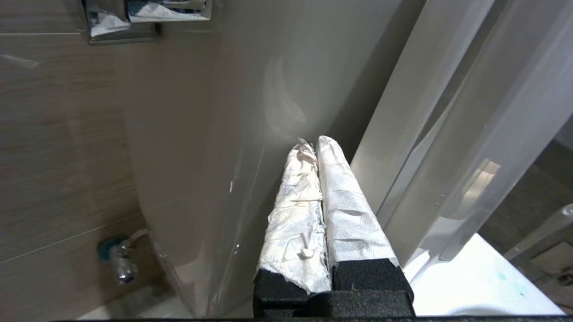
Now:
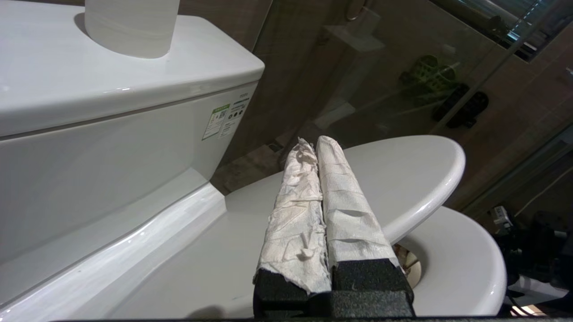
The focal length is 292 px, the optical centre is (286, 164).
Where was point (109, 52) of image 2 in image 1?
out of view
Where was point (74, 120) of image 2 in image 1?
out of view
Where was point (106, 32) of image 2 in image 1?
out of view
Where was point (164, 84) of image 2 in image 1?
out of view
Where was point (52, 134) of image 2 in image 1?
out of view
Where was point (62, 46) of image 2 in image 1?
out of view
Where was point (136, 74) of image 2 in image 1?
out of view
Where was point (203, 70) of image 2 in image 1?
out of view
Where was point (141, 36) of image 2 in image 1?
out of view
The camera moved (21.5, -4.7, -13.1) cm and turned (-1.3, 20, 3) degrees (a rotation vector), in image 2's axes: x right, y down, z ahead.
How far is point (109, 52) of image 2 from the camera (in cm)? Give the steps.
In image 1: out of view, so can't triangulate
Depth by eye ≈ 30.6 cm
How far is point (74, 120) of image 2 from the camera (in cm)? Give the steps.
In image 1: out of view, so can't triangulate
Depth by eye ≈ 25.1 cm
